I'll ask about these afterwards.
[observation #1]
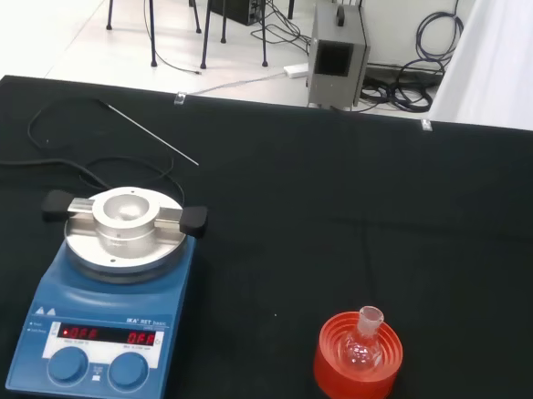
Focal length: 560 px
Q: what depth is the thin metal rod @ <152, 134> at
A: 1004 millimetres
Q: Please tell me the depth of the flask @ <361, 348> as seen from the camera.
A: 615 millimetres
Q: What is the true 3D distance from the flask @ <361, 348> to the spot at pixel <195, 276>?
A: 246 millimetres
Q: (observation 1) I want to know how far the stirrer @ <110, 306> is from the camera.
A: 628 millimetres
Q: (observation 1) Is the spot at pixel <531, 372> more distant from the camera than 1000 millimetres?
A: nope
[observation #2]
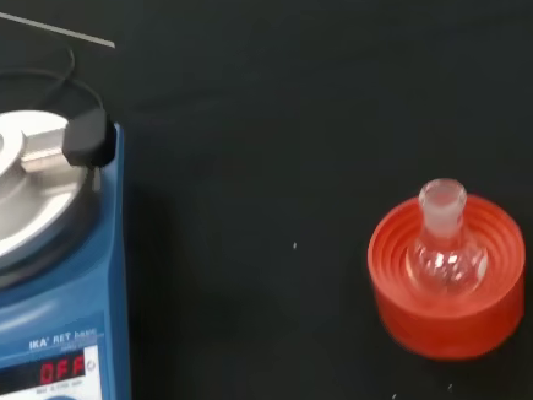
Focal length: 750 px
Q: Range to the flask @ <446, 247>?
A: 439 millimetres
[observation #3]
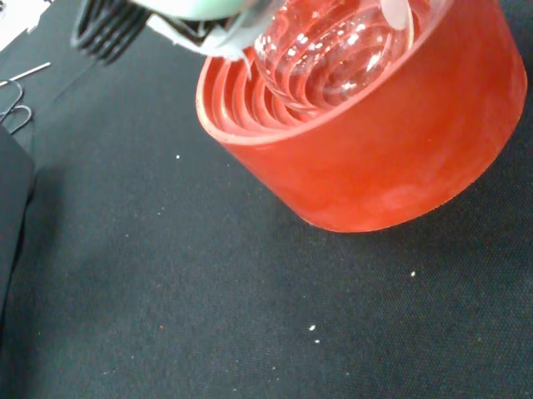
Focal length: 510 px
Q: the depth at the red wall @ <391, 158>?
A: 135 millimetres
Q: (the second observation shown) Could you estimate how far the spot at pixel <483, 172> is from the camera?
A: 550 millimetres
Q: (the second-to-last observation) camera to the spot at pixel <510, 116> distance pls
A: 583 millimetres
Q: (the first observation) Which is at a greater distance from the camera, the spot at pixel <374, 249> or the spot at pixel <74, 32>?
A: the spot at pixel <74, 32>
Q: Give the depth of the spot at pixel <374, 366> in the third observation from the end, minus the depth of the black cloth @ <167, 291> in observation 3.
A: 409 millimetres
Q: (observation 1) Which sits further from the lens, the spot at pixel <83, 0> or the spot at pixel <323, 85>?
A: the spot at pixel <83, 0>
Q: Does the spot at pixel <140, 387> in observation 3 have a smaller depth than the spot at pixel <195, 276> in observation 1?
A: yep
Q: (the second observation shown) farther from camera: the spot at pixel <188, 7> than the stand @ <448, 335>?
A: yep
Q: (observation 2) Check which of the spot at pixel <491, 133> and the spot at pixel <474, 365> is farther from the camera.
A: the spot at pixel <491, 133>
